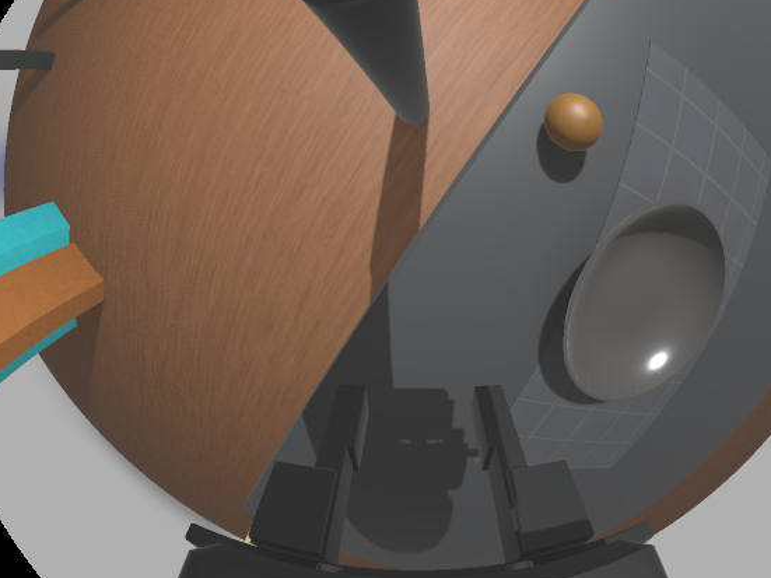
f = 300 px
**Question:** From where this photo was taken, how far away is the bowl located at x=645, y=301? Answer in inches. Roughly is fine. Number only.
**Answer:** 9

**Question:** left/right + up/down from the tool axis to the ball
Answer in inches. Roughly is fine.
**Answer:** 4 to the right; 4 up

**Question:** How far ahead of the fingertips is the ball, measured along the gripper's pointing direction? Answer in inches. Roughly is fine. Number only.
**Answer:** 3

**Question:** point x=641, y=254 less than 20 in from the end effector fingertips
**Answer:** yes

